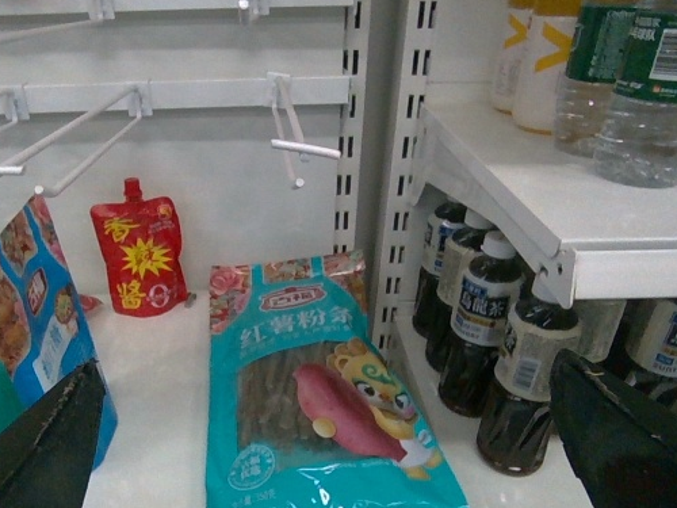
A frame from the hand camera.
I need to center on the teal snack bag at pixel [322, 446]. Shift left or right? right
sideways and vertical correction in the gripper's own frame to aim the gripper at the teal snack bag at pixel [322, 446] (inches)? right by 1.4 in, then down by 11.1 in
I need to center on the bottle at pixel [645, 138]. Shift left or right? right
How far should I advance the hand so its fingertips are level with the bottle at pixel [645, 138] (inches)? 11.7 in
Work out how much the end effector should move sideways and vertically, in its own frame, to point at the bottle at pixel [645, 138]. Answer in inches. right by 10.1 in, then down by 1.9 in
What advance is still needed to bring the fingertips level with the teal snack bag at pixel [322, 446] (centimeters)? 22.8 cm
